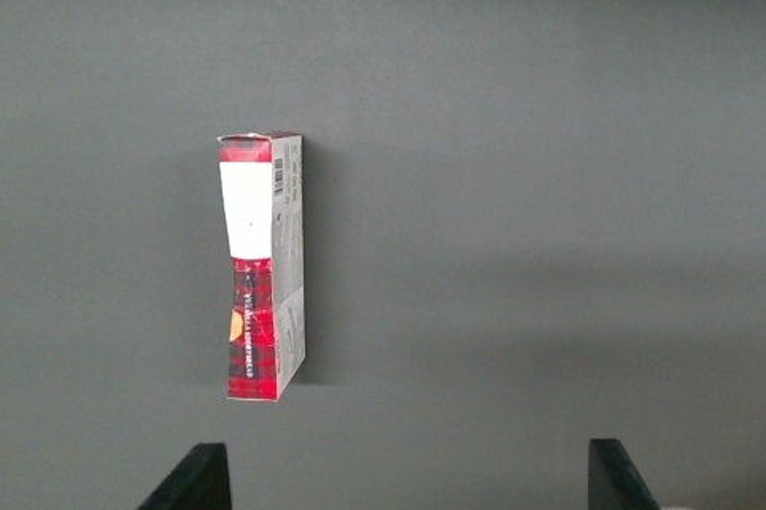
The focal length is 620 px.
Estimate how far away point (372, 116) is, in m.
0.519
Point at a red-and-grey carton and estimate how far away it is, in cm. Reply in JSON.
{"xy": [263, 266], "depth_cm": 44.5}
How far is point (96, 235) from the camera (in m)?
0.535
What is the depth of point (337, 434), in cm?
57.6
